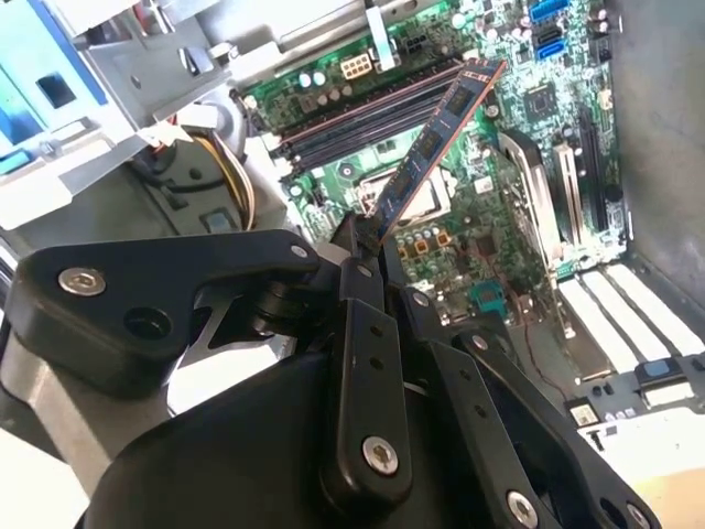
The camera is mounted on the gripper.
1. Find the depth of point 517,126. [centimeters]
Maybe 31.7 centimeters.
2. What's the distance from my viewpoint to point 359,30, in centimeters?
29.3 centimeters.
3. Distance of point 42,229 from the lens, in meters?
Roughly 0.226 meters.
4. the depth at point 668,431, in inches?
Roughly 9.8 inches.
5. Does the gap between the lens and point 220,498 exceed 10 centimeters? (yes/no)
No.
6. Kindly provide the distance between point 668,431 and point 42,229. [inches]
roughly 14.4 inches
